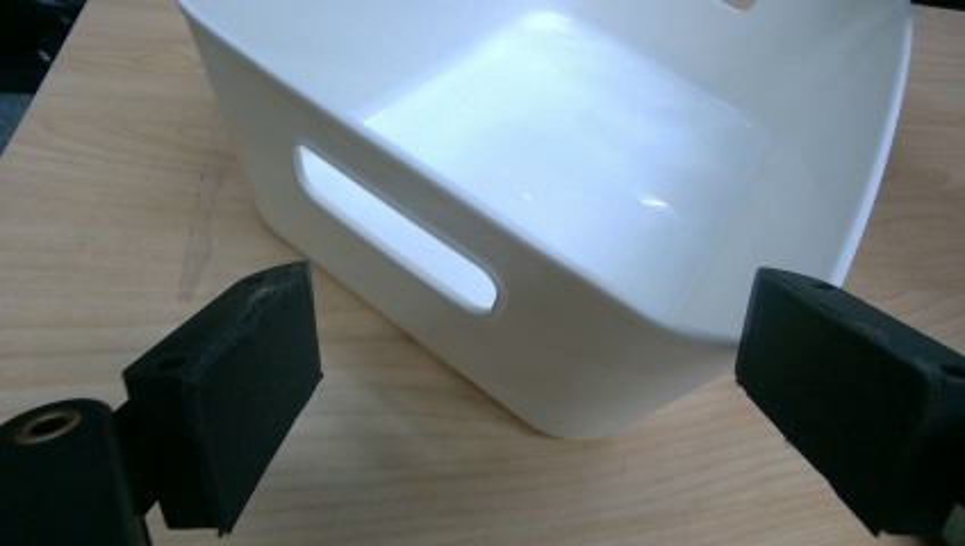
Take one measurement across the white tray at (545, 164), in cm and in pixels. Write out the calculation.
Actual span ~ 19.7 cm
Edge pixels: (267, 218), (865, 218)
Apparent span = 865 - 267 = 598 px
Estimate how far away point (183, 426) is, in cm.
6.1
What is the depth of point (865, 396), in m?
0.069
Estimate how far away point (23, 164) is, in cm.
19.9
